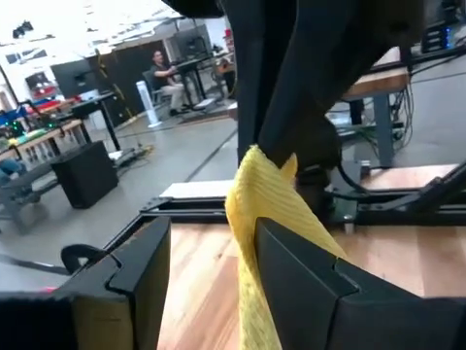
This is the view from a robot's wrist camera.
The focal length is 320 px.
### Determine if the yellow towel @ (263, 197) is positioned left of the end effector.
no

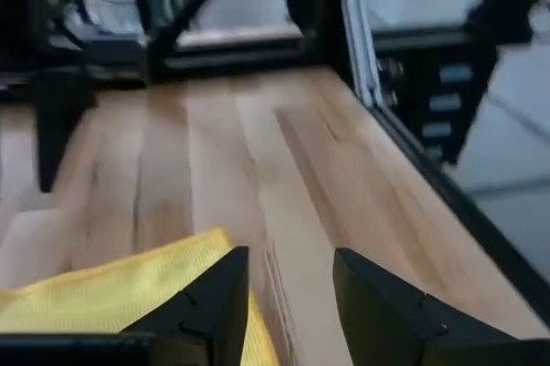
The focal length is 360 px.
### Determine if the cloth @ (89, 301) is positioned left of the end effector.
yes

